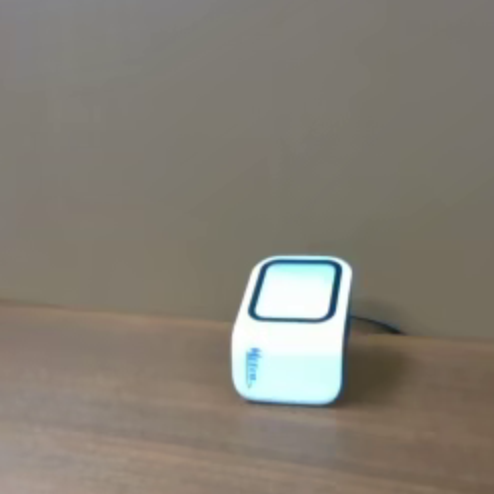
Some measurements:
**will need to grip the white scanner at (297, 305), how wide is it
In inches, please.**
Around 3.5 inches across.

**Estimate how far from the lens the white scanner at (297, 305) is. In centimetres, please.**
The depth is 53.6 centimetres.

